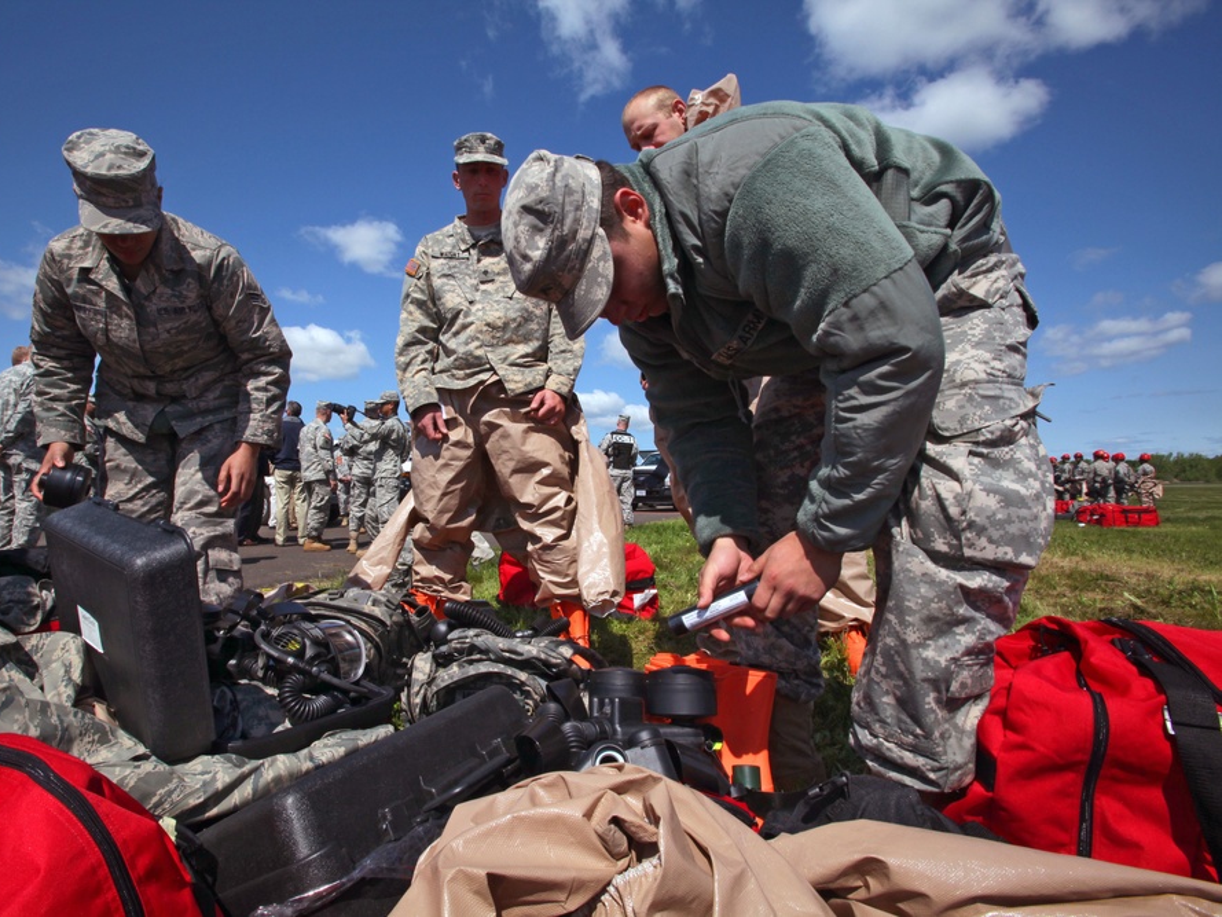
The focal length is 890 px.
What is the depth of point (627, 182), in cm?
129.7
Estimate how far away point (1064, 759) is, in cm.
114.6
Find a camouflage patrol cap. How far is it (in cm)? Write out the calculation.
Pixel: (558, 237)
Edge pixels: (542, 150), (578, 336)
Apparent span = sqrt((578 - 542)^2 + (336 - 150)^2) = 189 px
Physical span: about 26.4 cm
Depth = focal length * physical span / apparent span = 890 * 26.4 / 189 = 124.3 cm
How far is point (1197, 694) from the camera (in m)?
1.091
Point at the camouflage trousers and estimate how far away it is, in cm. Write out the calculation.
Pixel: (925, 539)
Edge pixels: (884, 774), (979, 263)
Apparent span = sqrt((979 - 884)^2 + (774 - 263)^2) = 520 px
Physical span: about 75.6 cm
Depth = focal length * physical span / apparent span = 890 * 75.6 / 520 = 129.4 cm
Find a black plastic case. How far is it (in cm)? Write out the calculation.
Pixel: (136, 620)
Edge pixels: (87, 502), (191, 755)
Apparent span = sqrt((191 - 87)^2 + (755 - 502)^2) = 274 px
Physical span: about 42.2 cm
Depth = focal length * physical span / apparent span = 890 * 42.2 / 274 = 137.1 cm
